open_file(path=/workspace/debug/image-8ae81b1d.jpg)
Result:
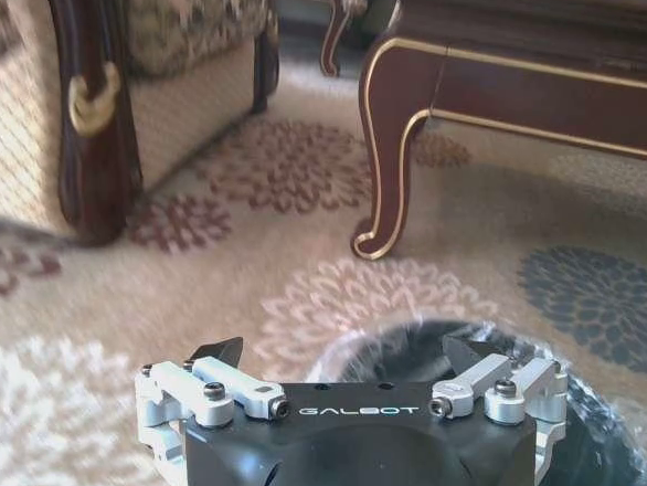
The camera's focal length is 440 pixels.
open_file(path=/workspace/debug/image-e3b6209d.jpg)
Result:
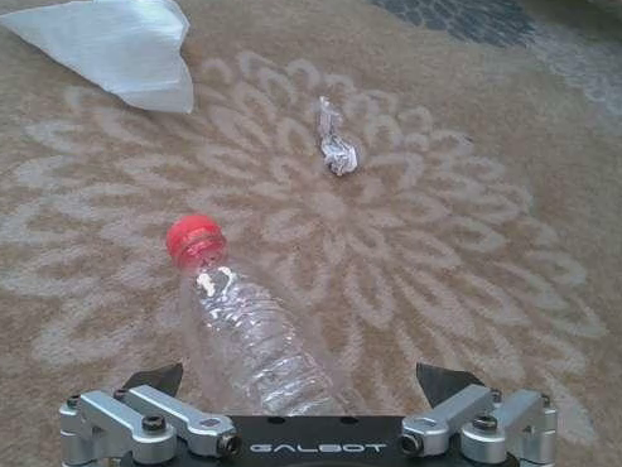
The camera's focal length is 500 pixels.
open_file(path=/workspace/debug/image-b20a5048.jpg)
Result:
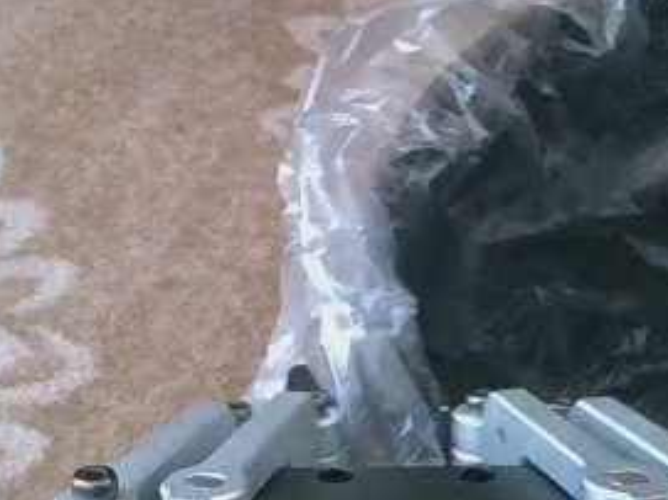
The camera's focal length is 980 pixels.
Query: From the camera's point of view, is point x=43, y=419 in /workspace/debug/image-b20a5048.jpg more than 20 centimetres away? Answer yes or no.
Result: yes
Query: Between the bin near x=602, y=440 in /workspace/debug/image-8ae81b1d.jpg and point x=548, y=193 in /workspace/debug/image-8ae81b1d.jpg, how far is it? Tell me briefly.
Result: Close to 104.2 centimetres.
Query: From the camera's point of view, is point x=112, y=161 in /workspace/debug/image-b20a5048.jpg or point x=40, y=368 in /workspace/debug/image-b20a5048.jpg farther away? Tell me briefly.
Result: Point x=112, y=161 in /workspace/debug/image-b20a5048.jpg, I'd say.
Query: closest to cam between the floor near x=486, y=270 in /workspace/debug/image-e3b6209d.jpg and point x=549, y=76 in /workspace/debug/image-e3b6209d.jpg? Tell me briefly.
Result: The floor near x=486, y=270 in /workspace/debug/image-e3b6209d.jpg.
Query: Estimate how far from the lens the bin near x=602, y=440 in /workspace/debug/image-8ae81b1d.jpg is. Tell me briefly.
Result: 31.1 centimetres, roughly.
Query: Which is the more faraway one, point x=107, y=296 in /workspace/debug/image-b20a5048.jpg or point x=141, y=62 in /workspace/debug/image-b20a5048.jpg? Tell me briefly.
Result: Looks like point x=141, y=62 in /workspace/debug/image-b20a5048.jpg.
